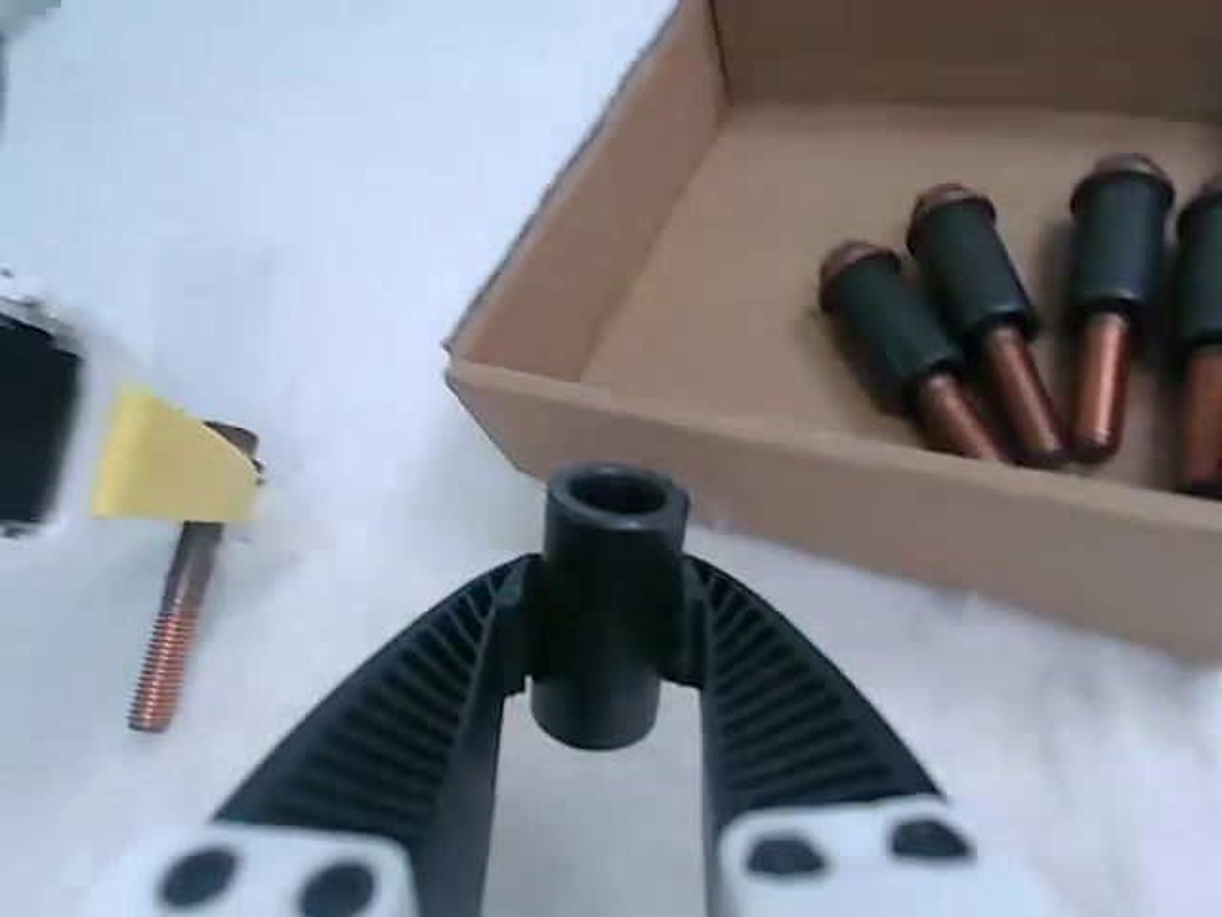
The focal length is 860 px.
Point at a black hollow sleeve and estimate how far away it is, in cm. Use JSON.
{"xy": [611, 575], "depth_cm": 11.1}
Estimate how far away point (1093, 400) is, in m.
0.17
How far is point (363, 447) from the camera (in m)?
0.24
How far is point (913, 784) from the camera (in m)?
0.08
